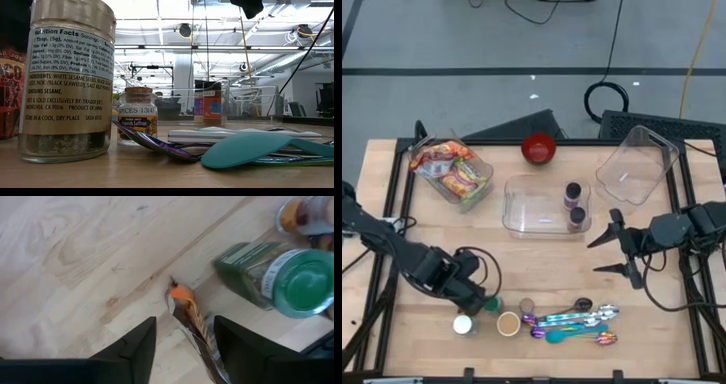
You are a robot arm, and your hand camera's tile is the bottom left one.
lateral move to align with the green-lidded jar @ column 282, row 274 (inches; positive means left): -2.3
